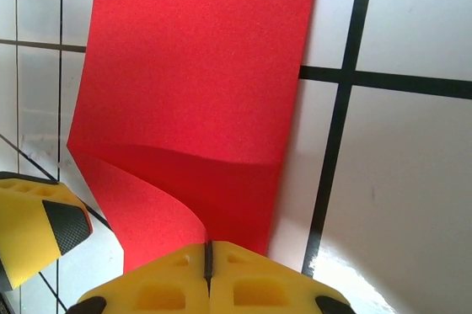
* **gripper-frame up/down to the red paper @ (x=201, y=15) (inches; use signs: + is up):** +2
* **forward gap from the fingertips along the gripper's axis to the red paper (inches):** 3
